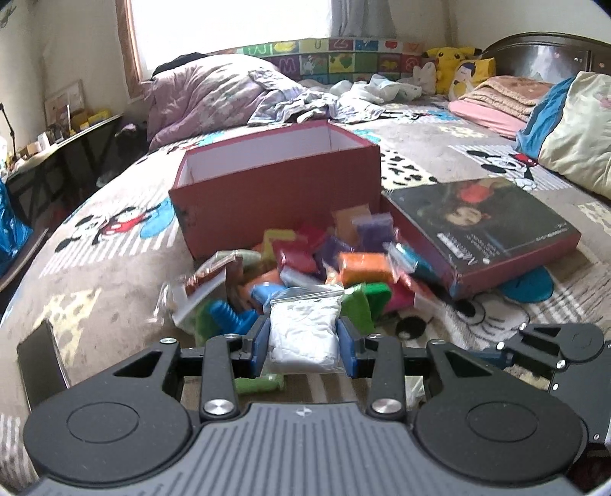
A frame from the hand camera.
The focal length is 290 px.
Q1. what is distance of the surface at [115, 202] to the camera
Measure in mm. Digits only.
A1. 606

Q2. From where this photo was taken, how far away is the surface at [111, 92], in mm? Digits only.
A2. 1331

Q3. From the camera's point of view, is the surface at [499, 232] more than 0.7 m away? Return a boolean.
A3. False

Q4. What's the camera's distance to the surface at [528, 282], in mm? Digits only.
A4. 265

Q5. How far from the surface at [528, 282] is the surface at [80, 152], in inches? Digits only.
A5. 90.6

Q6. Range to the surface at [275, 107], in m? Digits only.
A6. 1.075

